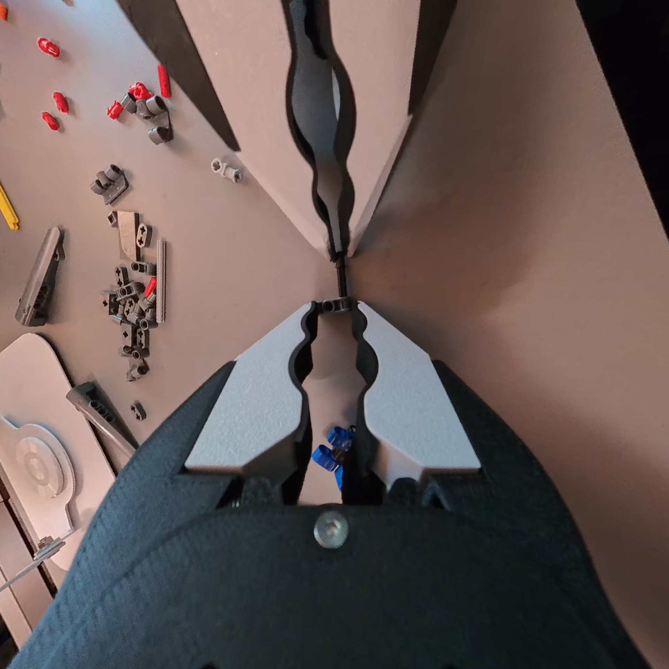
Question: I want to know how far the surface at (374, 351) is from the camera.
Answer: It's roughly 3.8 in from the lens.

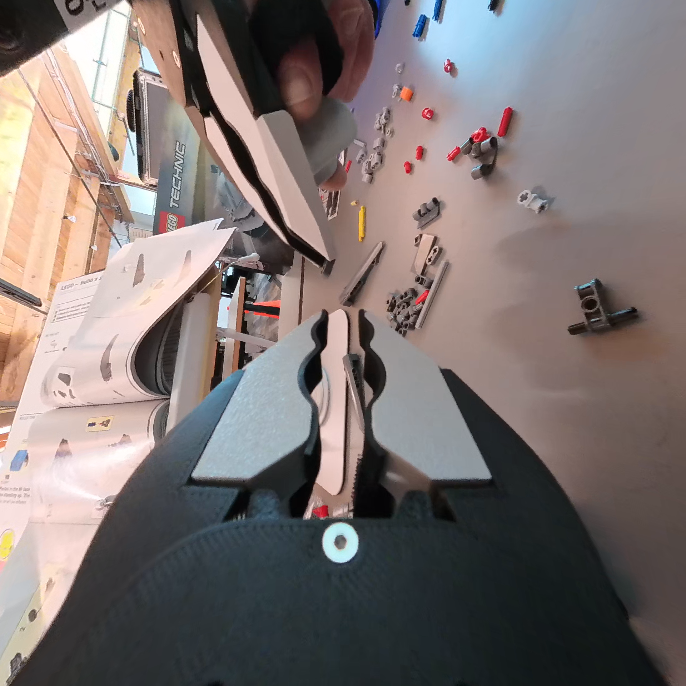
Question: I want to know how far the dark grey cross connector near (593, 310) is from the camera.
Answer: It's roughly 5.0 in from the lens.

